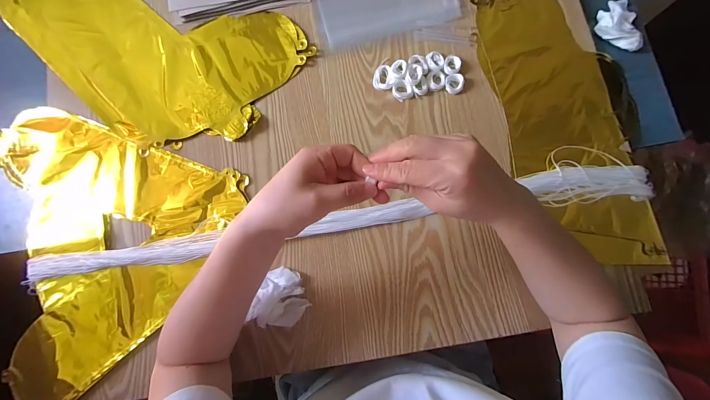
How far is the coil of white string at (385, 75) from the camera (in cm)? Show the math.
Edge pixels: (384, 64), (384, 90)
Real size ≈ 3.7 cm
Size in pixels = 90 - 64 = 26 px
Focal length ≈ 310 px
Depth = focal length * real size / size in pixels = 310 * 3.7 / 26 = 44.1 cm
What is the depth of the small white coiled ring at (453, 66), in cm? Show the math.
Edge pixels: (452, 54), (452, 74)
Real size ≈ 2.8 cm
Size in pixels = 74 - 54 = 20 px
Depth = focal length * real size / size in pixels = 310 * 2.8 / 20 = 43.4 cm
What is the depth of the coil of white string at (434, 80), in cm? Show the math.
Edge pixels: (435, 70), (435, 91)
Real size ≈ 2.9 cm
Size in pixels = 91 - 70 = 21 px
Depth = focal length * real size / size in pixels = 310 * 2.9 / 21 = 42.8 cm
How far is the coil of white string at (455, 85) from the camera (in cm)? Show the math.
Edge pixels: (454, 73), (454, 94)
Real size ≈ 3.0 cm
Size in pixels = 94 - 73 = 21 px
Depth = focal length * real size / size in pixels = 310 * 3.0 / 21 = 44.3 cm
